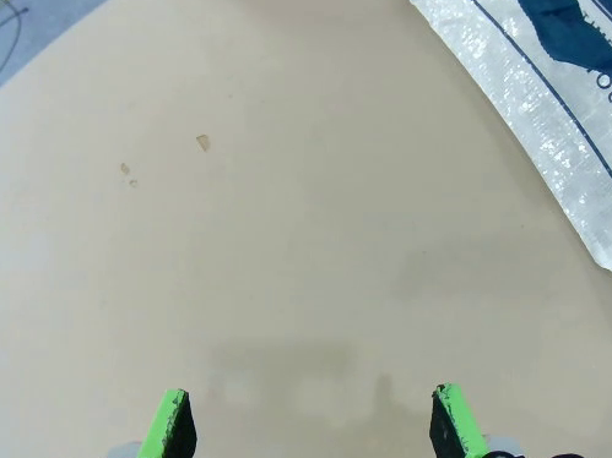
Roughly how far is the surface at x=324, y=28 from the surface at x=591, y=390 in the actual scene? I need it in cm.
30.3
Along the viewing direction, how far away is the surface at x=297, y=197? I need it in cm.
27.4
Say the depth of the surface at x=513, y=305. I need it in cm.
24.1
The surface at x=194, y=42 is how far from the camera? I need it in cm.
31.3
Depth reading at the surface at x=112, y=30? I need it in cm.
33.1
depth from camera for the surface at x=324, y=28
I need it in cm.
29.9
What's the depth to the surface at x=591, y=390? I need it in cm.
22.1
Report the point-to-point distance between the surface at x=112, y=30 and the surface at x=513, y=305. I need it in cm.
37.3
